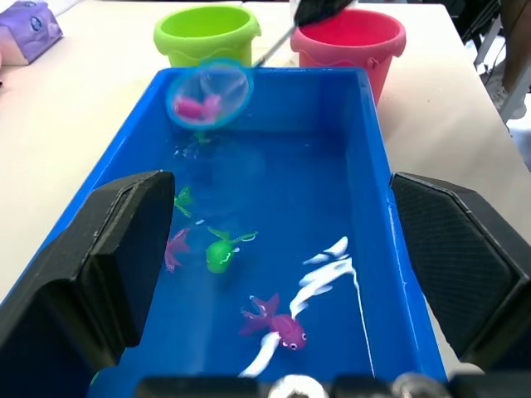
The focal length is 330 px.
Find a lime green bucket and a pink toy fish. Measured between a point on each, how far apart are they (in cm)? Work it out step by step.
Lime green bucket: pixel (200, 24), depth ≈ 38.8 cm
Pink toy fish: pixel (176, 246), depth ≈ 23.5 cm
Difference in the image plane ≈ 24.2 cm
Depth difference = 38.8 − 23.5 = 15.3 cm
Distance = √(difference in the image plane² + depth difference²) = √(24.2² + 15.3²) = 28.6 cm
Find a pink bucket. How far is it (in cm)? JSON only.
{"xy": [363, 39], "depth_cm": 35.2}
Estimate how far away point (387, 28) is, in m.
0.332
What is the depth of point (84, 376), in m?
0.061
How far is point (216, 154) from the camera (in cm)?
30.4
